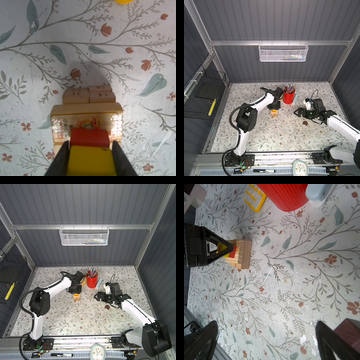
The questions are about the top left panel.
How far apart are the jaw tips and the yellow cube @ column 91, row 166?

1.9 cm

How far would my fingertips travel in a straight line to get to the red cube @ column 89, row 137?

0.9 cm

